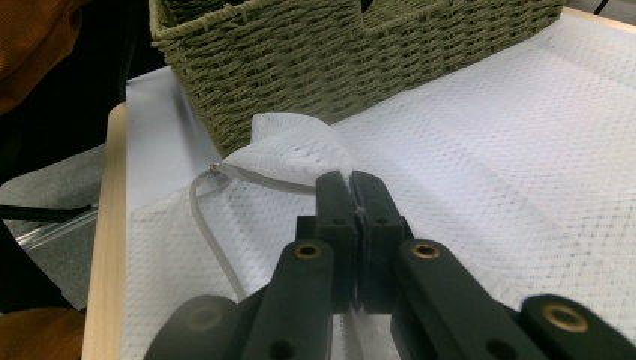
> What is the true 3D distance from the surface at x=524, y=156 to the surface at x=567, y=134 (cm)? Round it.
4 cm
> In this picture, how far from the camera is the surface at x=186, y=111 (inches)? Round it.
15 in
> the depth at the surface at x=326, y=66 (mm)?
271 mm
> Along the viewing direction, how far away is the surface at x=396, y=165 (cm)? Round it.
26 cm
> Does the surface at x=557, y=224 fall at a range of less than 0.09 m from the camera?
no
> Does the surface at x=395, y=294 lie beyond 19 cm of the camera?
no
